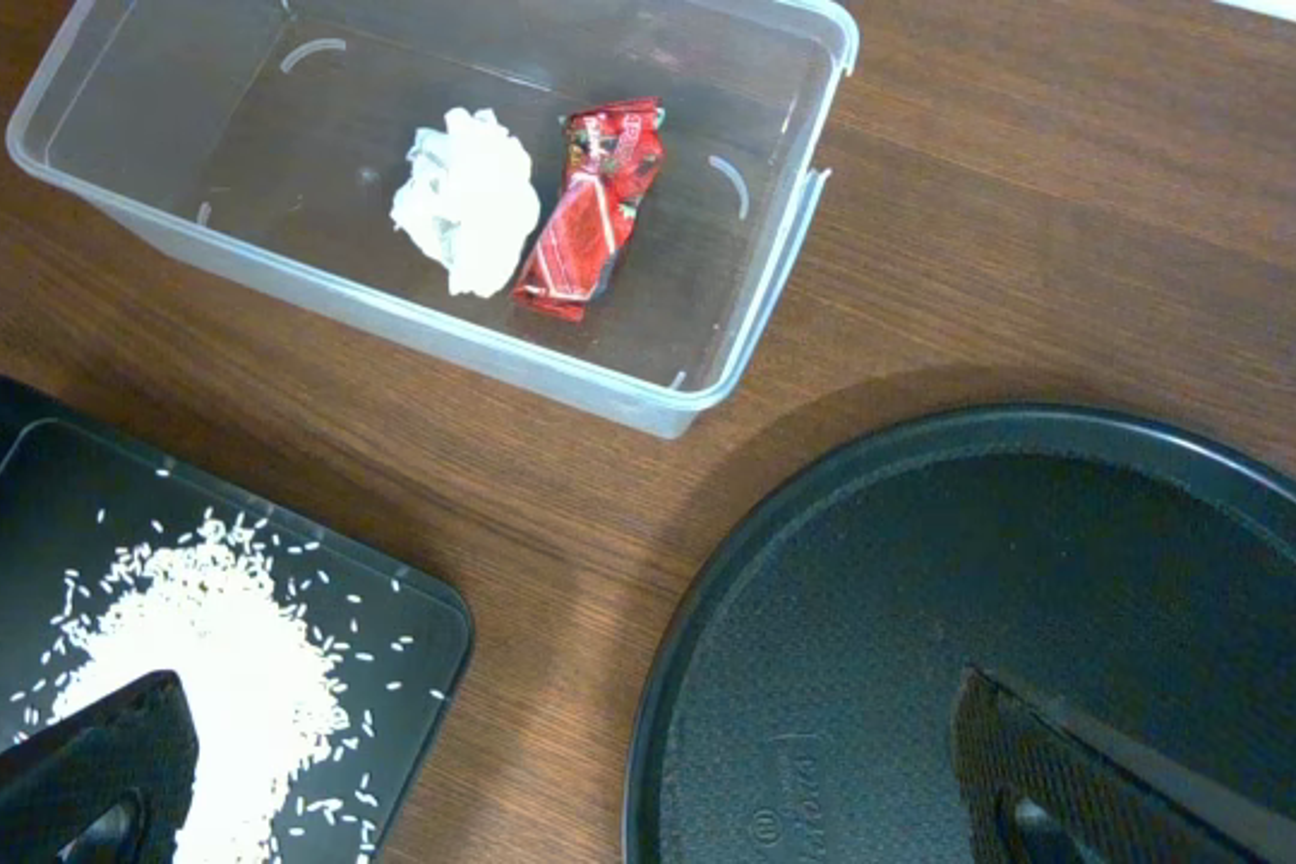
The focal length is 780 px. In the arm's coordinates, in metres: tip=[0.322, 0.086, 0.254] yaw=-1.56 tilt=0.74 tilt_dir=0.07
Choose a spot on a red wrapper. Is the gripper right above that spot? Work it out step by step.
Red wrapper: at (615, 152)
Going straight down, the gripper lands at: (601, 672)
Error right in the image: about 0.007 m
Error up in the image: about 0.244 m
Image right, in the arm's axes = (cos(yaw), sin(yaw)) = (cos(-1.56), sin(-1.56)) = (0.011, -1.000)
Image up, in the arm's axes = (-sin(yaw), cos(yaw)) = (1.000, 0.011)
Move = error right * image right + error up * image up = 0.007 * (0.011, -1.000) + 0.244 * (1.000, 0.011) = (0.244, -0.004) m
New position = tip + move = (0.322, 0.086) + (0.244, -0.004) = (0.566, 0.082) m
Length of the move = sqrt(0.244^2 + (-0.004)^2) = 0.244 m
Lined up (within 0.02 m)? 0.244 >= 0.02, so no
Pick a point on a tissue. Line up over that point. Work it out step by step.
Tissue: at (466, 200)
Going straight down, the gripper lands at: (601, 672)
Error right in the image: about -0.064 m
Error up in the image: about 0.213 m
Image right, in the arm's axes = (cos(yaw), sin(yaw)) = (cos(-1.56), sin(-1.56)) = (0.011, -1.000)
Image up, in the arm's axes = (-sin(yaw), cos(yaw)) = (1.000, 0.011)
Move = error right * image right + error up * image up = -0.064 * (0.011, -1.000) + 0.213 * (1.000, 0.011) = (0.212, 0.066) m
New position = tip + move = (0.322, 0.086) + (0.212, 0.066) = (0.534, 0.152) m
Length of the move = sqrt(0.212^2 + 0.066^2) = 0.222 m
Lined up already (within 0.02 m)? 0.222 >= 0.02, so no
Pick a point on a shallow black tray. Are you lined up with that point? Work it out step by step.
Shallow black tray: at (1052, 543)
Going straight down, the gripper lands at: (601, 672)
Error right in the image: about 0.205 m
Error up in the image: about 0.058 m
Image right, in the arm's axes = (cos(yaw), sin(yaw)) = (cos(-1.56), sin(-1.56)) = (0.011, -1.000)
Image up, in the arm's axes = (-sin(yaw), cos(yaw)) = (1.000, 0.011)
Move = error right * image right + error up * image up = 0.205 * (0.011, -1.000) + 0.058 * (1.000, 0.011) = (0.060, -0.204) m
New position = tip + move = (0.322, 0.086) + (0.060, -0.204) = (0.382, -0.118) m
Length of the move = sqrt(0.060^2 + (-0.204)^2) = 0.213 m
Lined up (within 0.02 m)? 0.213 >= 0.02, so no
